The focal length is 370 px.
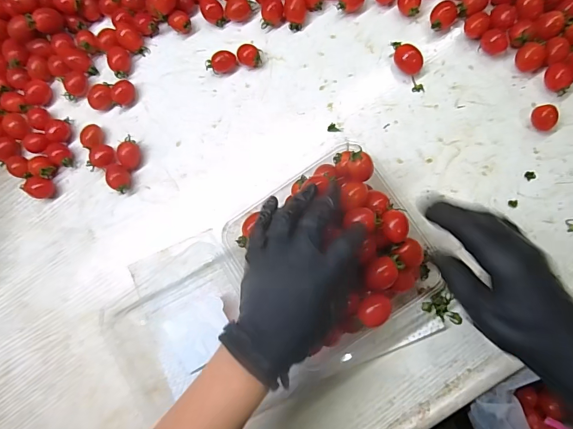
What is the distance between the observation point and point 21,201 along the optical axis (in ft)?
1.54

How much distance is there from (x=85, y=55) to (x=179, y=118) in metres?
0.14

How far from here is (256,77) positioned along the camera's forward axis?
0.44 m

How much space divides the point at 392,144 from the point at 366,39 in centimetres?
13.1

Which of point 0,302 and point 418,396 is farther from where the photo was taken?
point 0,302

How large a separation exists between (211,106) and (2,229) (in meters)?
0.30

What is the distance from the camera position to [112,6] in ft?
1.48

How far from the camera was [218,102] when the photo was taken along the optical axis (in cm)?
44.3

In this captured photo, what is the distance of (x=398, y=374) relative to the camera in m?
0.38

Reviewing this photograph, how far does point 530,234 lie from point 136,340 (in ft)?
1.46

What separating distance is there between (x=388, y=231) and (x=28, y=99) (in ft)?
1.48

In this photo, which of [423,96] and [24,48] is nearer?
[423,96]

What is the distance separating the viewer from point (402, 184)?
0.40 metres

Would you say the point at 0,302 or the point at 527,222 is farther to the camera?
the point at 0,302

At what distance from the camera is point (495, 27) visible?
39.2cm

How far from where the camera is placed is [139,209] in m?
0.44

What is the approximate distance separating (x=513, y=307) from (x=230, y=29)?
42.0cm

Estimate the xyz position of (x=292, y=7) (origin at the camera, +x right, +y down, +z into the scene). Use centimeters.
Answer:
(0.8, -24.2, 42.1)

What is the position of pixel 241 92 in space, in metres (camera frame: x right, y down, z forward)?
(-0.054, -0.147, 0.441)

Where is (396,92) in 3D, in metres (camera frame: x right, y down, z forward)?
(0.127, -0.141, 0.415)

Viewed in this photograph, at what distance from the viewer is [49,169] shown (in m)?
0.45
